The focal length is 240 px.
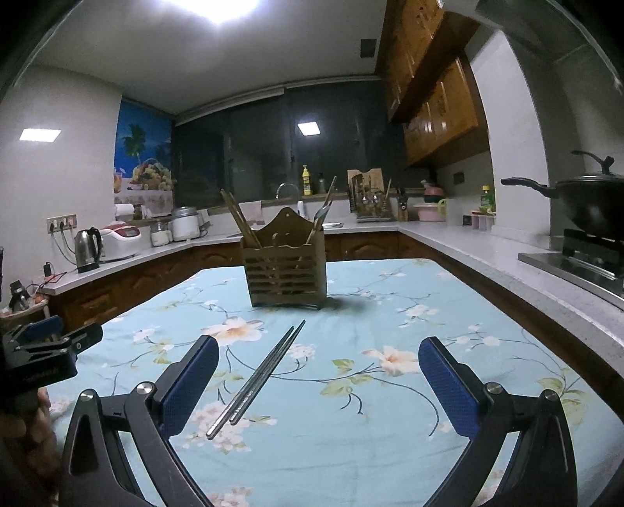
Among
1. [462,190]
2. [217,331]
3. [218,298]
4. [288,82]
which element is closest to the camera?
[217,331]

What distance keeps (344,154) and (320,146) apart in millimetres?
237

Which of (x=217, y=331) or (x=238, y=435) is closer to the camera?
(x=238, y=435)

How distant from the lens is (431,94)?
3.348ft

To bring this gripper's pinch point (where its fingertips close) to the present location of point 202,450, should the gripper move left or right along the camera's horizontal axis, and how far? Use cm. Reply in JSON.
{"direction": "left", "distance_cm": 9.6}

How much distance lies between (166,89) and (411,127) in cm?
224.6

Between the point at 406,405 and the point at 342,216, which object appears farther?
the point at 342,216

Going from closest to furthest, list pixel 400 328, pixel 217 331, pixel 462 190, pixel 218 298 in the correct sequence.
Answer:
pixel 400 328
pixel 217 331
pixel 218 298
pixel 462 190

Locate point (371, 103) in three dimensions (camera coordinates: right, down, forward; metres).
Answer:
(0.516, -1.553, 1.855)

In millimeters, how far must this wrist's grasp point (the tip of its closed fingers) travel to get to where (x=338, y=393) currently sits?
124

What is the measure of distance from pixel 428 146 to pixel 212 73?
1909 millimetres

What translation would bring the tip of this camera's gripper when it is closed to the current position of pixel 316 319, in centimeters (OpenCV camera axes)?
(-0.2, 4.8, 26.0)

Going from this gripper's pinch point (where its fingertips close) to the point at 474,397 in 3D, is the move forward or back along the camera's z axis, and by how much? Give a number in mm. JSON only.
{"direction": "back", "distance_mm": 70}

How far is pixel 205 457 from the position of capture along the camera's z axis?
13.3 cm

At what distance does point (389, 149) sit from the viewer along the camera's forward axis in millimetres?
1917

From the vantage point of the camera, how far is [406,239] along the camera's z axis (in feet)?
3.999

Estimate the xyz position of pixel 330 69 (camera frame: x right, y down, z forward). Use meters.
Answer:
(0.130, -1.854, 1.676)

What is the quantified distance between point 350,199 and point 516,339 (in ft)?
5.418

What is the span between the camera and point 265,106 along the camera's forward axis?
78.78 inches

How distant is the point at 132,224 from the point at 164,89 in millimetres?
1333

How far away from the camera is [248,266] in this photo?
448mm

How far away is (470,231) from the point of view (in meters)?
0.932

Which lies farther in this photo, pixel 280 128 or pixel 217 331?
pixel 280 128

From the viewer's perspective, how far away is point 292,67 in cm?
161.0

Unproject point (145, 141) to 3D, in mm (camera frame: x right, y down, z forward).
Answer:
(-1698, -1250, 1676)

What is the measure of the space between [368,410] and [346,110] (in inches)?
93.39

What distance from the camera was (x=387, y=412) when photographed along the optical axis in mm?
179
